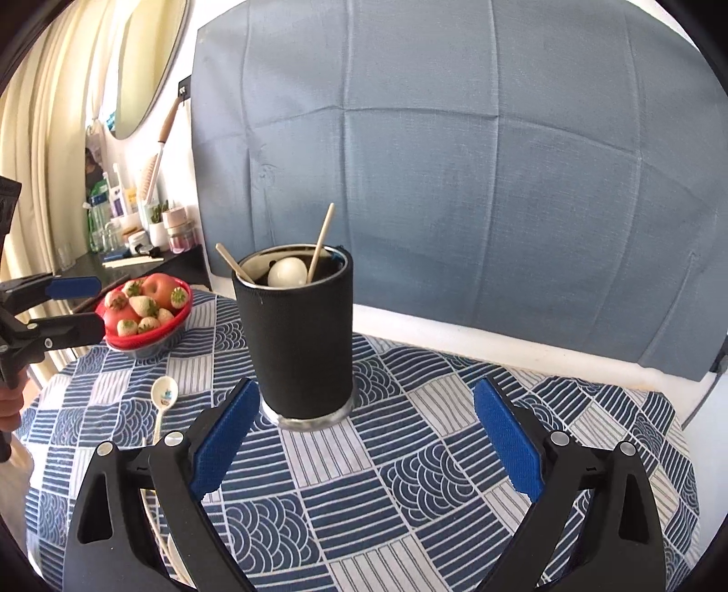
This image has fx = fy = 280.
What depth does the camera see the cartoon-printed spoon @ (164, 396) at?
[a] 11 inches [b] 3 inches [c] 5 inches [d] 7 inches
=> [a] 11 inches
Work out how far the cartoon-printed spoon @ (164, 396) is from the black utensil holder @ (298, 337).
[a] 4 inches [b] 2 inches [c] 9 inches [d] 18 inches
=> [c] 9 inches
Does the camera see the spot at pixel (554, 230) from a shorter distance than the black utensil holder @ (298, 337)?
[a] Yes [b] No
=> [b] No
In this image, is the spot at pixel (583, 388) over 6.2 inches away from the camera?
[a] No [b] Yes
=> [b] Yes
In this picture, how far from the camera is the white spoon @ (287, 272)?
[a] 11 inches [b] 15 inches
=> [a] 11 inches
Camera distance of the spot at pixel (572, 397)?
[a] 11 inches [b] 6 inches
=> [a] 11 inches
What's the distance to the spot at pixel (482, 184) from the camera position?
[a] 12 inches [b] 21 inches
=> [a] 12 inches
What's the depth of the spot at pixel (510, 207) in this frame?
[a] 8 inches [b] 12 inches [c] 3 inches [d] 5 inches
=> [b] 12 inches
